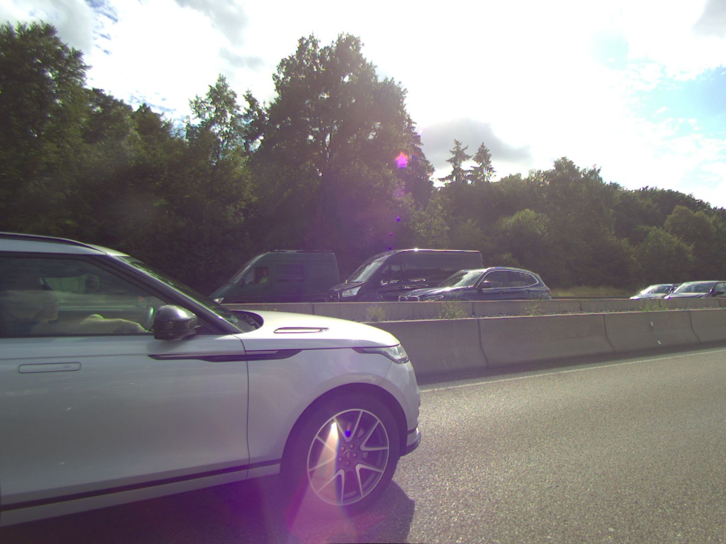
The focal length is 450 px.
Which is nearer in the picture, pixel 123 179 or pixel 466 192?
pixel 123 179

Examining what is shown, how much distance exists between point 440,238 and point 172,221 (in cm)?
3379

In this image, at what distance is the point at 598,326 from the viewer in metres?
9.11

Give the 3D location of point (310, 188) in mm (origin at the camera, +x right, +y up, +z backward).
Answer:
(-4971, 7642, -42977)

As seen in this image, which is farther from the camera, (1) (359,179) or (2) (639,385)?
(1) (359,179)

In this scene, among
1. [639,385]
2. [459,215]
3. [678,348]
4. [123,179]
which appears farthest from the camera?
[459,215]

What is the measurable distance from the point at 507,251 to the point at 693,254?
32.0m

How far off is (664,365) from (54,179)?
3731 centimetres

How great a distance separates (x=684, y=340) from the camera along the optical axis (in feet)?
34.1

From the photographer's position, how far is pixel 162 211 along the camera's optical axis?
43.1 m

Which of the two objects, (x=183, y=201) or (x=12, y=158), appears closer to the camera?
(x=12, y=158)

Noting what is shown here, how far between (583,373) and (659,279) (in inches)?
2602

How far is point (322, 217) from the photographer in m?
44.6

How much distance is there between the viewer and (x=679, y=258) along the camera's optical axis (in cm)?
6069

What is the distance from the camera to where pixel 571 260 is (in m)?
67.3

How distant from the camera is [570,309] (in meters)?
9.99

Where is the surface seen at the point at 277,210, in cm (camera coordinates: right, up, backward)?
(-782, 546, -4140)

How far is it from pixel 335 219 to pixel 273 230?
5.87 meters

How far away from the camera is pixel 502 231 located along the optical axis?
6306 centimetres

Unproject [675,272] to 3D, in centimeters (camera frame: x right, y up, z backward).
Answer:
(4553, -7, -6326)

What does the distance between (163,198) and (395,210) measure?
22993 millimetres

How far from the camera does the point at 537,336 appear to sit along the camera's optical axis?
825 centimetres

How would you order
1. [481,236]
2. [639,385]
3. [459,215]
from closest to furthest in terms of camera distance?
[639,385] < [481,236] < [459,215]
